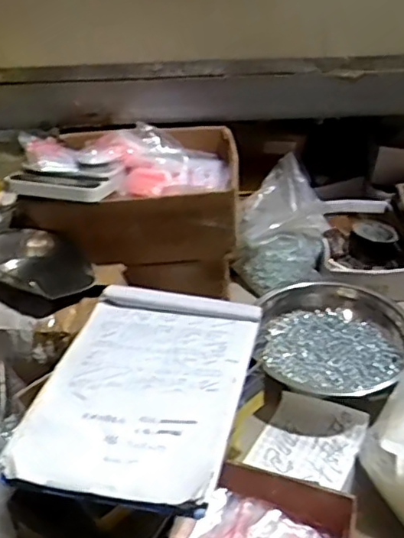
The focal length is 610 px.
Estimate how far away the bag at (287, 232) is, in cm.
112.5
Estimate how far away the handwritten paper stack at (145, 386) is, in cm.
69.3
